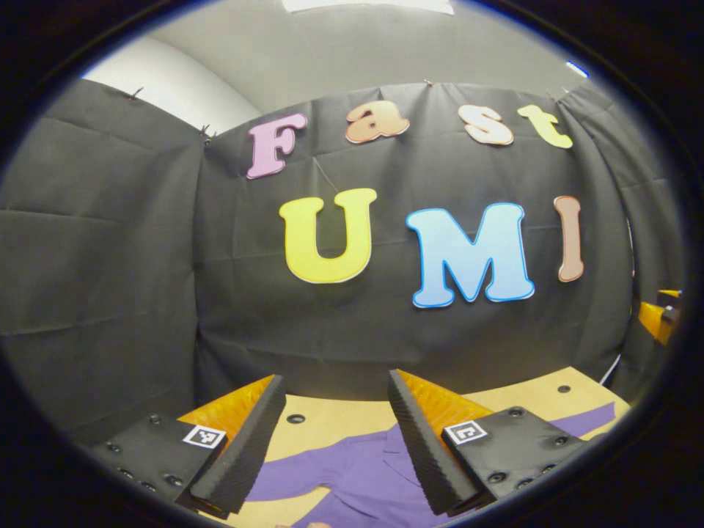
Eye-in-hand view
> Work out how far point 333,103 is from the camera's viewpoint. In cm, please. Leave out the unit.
87.5
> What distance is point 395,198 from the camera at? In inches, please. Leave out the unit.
29.1
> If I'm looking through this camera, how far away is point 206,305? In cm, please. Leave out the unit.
93.7
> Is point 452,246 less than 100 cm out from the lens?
yep
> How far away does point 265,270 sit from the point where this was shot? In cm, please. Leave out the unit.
85.6
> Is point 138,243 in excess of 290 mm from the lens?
yep
